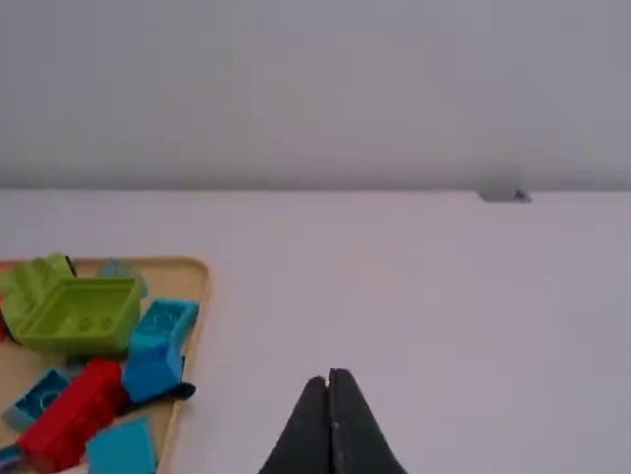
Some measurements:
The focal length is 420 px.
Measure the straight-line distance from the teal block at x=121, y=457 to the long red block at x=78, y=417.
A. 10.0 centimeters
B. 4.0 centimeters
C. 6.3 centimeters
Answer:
B. 4.0 centimeters
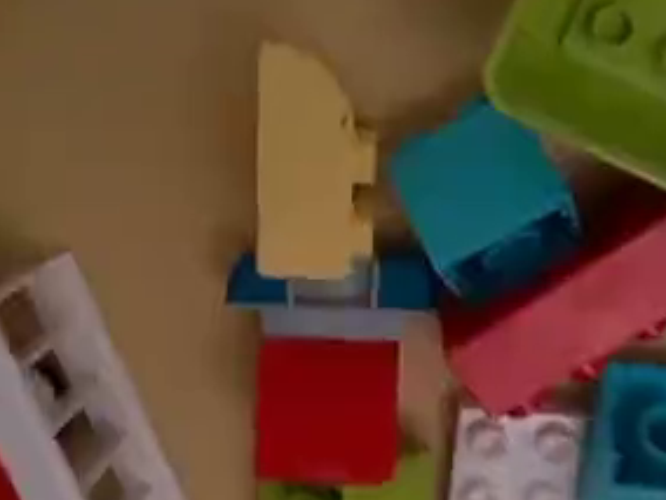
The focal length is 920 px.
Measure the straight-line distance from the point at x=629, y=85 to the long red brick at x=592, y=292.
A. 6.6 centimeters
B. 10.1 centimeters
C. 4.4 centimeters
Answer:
C. 4.4 centimeters
